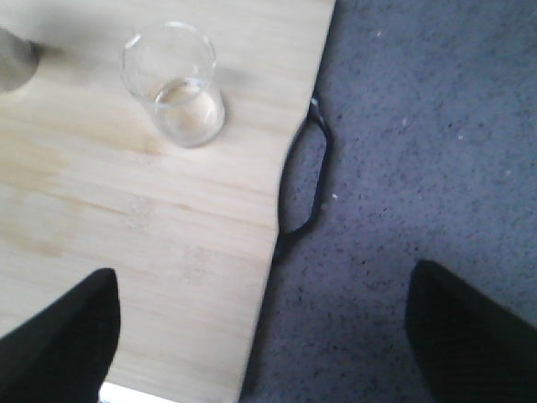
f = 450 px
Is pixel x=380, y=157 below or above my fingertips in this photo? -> Pixel x=380, y=157 appears above the fingertips in the photo.
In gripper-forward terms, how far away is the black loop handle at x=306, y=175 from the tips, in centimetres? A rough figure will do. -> Estimated 18 centimetres.
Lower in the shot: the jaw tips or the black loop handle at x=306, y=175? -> The jaw tips are lower in the shot.
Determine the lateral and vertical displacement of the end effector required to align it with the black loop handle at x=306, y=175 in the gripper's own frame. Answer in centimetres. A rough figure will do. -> Move the gripper 3 centimetres right and 3 centimetres down.
